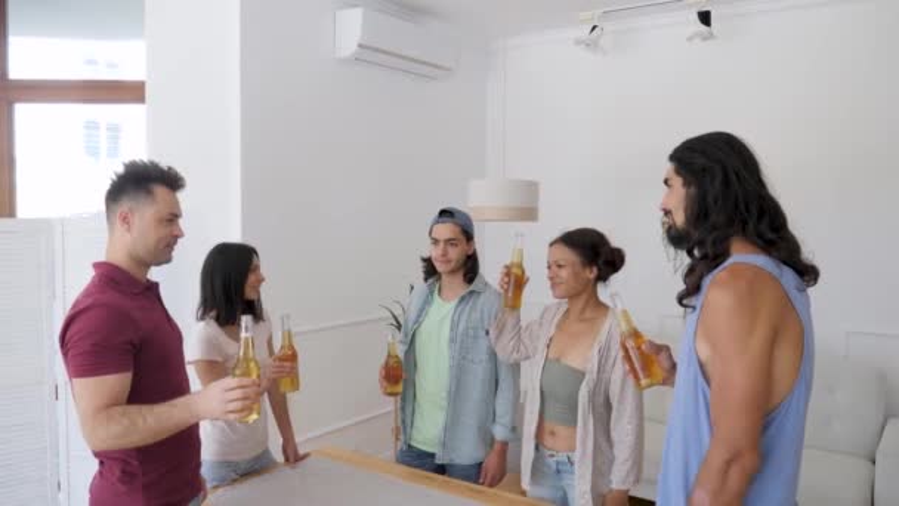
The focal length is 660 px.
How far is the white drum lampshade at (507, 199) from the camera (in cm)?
370.5
